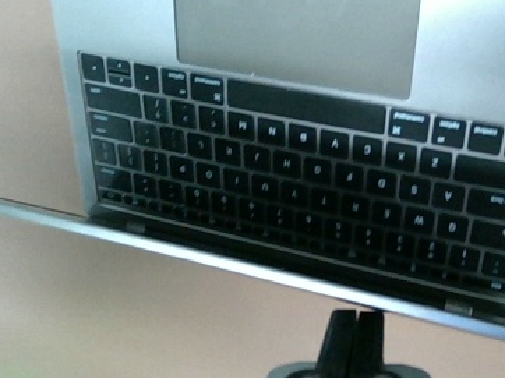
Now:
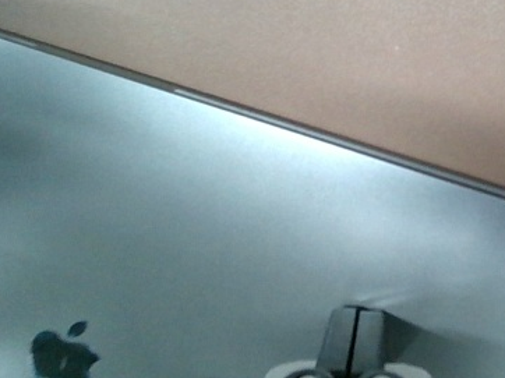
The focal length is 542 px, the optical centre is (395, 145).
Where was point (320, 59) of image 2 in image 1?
out of view
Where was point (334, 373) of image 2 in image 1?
on the gripper
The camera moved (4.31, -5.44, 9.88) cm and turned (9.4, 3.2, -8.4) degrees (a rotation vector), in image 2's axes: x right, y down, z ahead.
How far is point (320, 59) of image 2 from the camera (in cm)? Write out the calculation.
Match in image 1: out of view, so can't triangulate
Depth ≈ 16.3 cm
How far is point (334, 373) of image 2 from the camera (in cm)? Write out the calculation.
Match in image 1: it moves with the camera, so can't triangulate
Depth ≈ 12.7 cm
